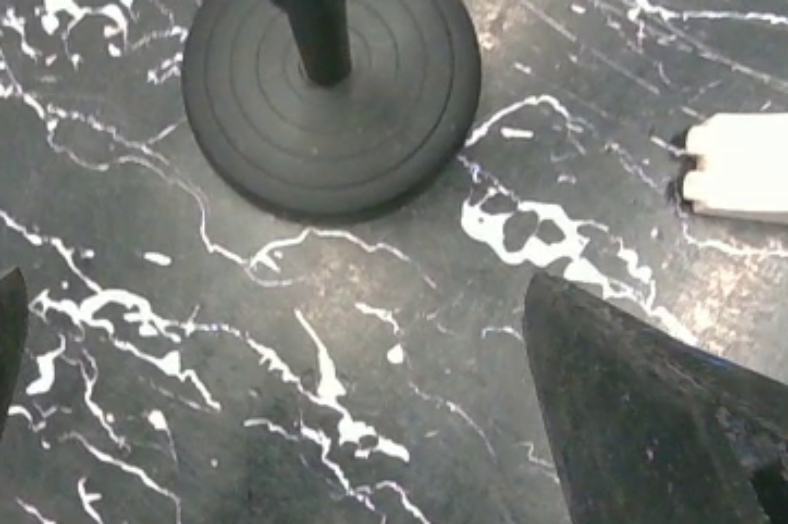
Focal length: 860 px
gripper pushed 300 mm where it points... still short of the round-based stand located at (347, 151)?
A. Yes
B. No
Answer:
B
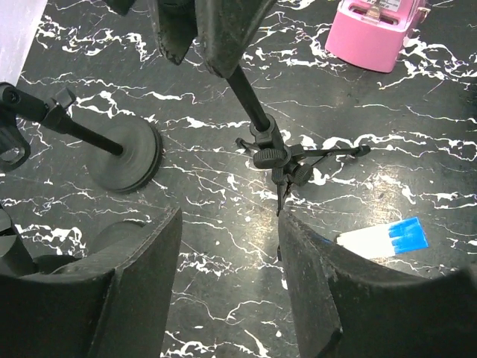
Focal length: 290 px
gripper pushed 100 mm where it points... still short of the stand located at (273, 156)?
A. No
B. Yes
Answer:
A
